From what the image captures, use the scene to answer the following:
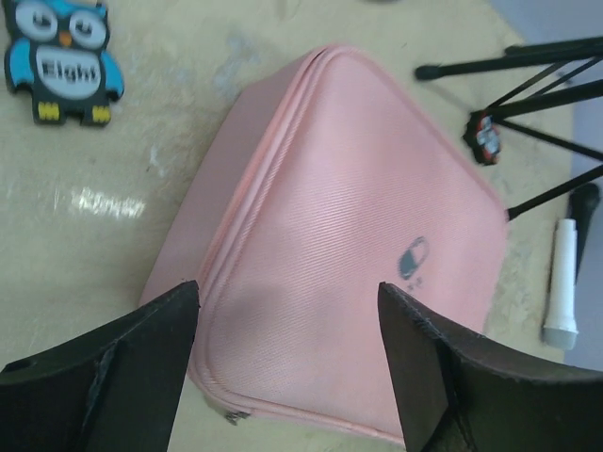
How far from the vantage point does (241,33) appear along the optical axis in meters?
0.282

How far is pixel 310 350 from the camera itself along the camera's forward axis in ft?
0.643

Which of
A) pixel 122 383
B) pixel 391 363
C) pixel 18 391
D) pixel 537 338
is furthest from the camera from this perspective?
pixel 537 338

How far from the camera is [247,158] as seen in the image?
0.199m

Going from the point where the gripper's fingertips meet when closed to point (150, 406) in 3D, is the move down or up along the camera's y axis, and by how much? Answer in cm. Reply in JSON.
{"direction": "down", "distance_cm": 2.5}

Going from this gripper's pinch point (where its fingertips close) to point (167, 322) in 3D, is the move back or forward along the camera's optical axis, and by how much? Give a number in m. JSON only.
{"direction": "back", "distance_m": 0.034}

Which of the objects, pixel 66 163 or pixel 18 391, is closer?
pixel 18 391

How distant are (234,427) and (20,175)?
0.719 ft

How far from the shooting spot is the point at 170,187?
248mm

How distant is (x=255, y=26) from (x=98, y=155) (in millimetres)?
161

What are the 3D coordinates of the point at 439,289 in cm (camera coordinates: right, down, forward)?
(9.7, 4.5, 27.0)

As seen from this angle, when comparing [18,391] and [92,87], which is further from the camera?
[92,87]

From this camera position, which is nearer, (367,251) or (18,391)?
(18,391)

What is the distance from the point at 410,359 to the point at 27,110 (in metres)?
0.231

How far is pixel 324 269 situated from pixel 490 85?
1.567 ft

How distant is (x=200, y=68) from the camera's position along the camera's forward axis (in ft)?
0.858

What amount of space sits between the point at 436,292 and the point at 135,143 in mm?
230

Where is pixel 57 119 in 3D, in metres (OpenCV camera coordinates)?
(-0.134, -0.059, 0.195)

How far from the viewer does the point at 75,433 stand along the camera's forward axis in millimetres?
69

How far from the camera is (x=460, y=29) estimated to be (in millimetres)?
480

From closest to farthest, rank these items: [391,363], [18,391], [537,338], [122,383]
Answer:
1. [18,391]
2. [122,383]
3. [391,363]
4. [537,338]

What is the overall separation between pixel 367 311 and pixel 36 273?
0.190 metres

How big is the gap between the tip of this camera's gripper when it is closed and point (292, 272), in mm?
41

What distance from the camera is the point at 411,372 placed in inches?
4.12

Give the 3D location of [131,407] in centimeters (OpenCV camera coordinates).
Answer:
(-4.4, 4.4, 9.0)

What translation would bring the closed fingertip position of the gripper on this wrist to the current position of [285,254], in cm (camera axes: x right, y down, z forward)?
(-0.3, -1.1, 3.9)

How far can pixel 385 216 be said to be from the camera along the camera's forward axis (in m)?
0.232
